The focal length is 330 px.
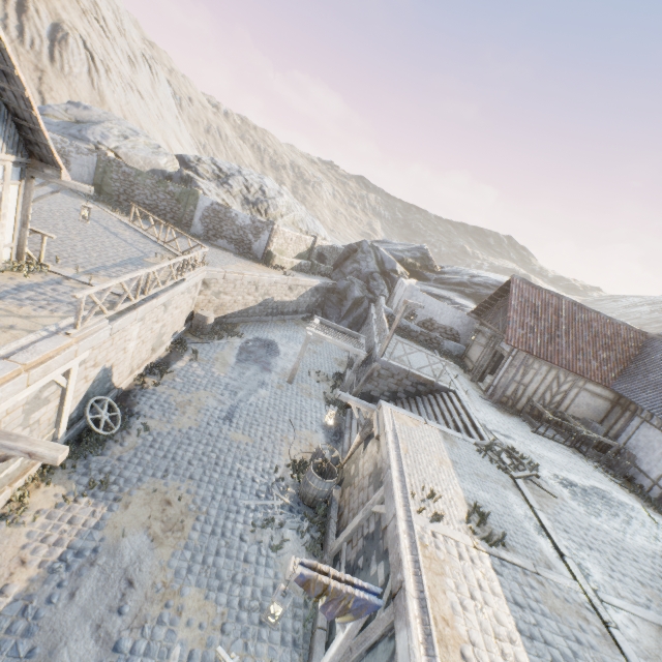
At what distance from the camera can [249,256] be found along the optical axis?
25.5 meters

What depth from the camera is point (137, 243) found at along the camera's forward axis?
17109mm

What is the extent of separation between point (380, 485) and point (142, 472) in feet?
21.3

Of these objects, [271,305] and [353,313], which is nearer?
[271,305]

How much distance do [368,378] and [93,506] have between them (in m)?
11.3

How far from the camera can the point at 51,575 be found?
20.9 ft

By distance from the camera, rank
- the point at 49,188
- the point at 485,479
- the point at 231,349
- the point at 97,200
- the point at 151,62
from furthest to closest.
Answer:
1. the point at 151,62
2. the point at 97,200
3. the point at 49,188
4. the point at 231,349
5. the point at 485,479

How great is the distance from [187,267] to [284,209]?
74.4 ft

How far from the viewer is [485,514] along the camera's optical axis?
7.68 metres

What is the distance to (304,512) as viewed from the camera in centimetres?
983

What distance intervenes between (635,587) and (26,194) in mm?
18505

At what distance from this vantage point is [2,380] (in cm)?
584

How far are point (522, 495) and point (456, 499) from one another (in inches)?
111

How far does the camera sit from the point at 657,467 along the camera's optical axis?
1312 centimetres

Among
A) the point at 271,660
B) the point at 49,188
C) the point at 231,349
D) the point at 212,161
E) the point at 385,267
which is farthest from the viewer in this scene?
the point at 212,161

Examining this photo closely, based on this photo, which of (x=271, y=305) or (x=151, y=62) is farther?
(x=151, y=62)

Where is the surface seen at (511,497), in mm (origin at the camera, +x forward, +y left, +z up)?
(9156, -4993, -4592)

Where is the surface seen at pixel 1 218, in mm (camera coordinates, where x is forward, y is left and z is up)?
(8836, 8795, 2996)

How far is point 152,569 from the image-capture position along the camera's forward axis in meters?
7.11

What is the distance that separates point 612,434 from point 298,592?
52.1 ft

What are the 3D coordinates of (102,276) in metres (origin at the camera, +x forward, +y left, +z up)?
(11.69, 8.05, 1.92)

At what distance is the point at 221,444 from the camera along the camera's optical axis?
36.9 ft
